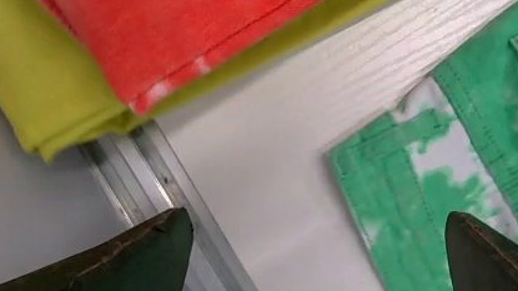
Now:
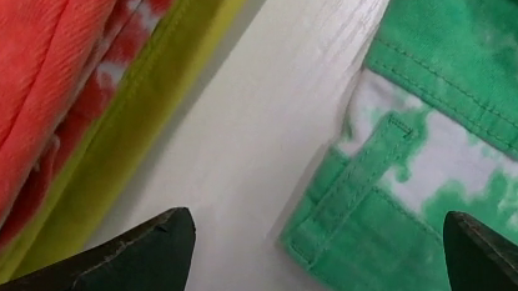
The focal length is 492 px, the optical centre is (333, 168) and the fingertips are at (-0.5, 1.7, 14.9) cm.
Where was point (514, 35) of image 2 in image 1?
out of view
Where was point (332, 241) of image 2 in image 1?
[362, 168]
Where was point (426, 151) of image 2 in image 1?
[442, 142]
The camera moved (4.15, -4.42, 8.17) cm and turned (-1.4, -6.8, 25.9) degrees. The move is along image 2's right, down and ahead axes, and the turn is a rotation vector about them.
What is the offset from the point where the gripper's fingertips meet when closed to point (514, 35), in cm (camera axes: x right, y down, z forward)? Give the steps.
Same point in image 1: out of view, so can't triangulate
Depth: about 15.8 cm
Right of the camera = (x - centre x) * depth / focal length = (514 - 333) * 15.8 / 492 = 5.8 cm
Down from the camera = (y - centre y) * depth / focal length = (35 - 168) * 15.8 / 492 = -4.3 cm
Offset = (right, down, depth) - fingertips = (5.8, -4.3, 15.8) - (-0.5, 1.7, 14.9) = (6.3, -6.0, 0.9) cm
Between the fingers? no
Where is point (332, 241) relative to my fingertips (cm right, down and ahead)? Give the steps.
Same point in image 1: (362, 168)
Lens distortion: small
With the camera's turn undone = (362, 168) rotated by (1.4, 6.8, -25.9) degrees = (414, 130)
Disparity in y = 130 - 241 = -111 px
Pixels from centre = 130 - 168 = -38 px
Depth = (focal length * move down - pixels from centre * move ahead) / disparity = (492 * (-4.42) - (-38) * 8.17) / (-111) = (-2174.64 - (-310.46)) / (-111) = -1864.18 / (-111) = 16.8 cm
Right of the camera = (x - centre x) * depth / focal length = (332 - 333) * 16.8 / 492 = 0.0 cm
Down from the camera = (y - centre y) * depth / focal length = (241 - 168) * 16.8 / 492 = 2.5 cm
Offset = (right, down, depth) - fingertips = (0.0, 2.5, 16.8) - (-0.5, 1.7, 14.9) = (0.5, 0.8, 1.9) cm
Between the fingers? no
